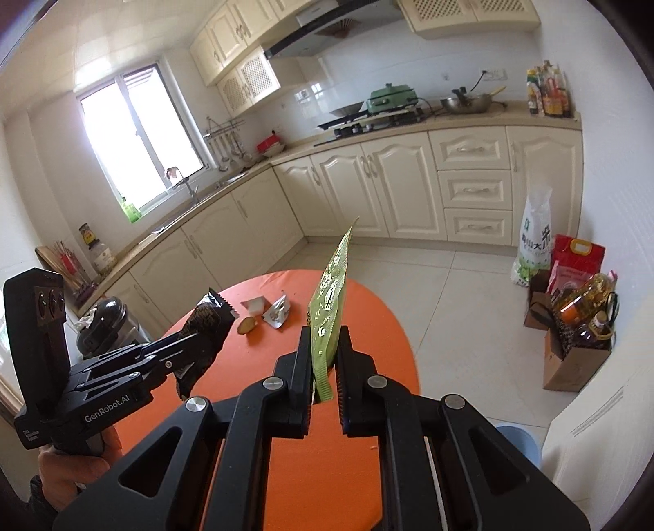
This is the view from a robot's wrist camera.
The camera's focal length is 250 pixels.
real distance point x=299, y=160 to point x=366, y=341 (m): 1.65
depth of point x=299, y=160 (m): 1.70
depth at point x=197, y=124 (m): 1.91
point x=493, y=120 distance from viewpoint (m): 0.81
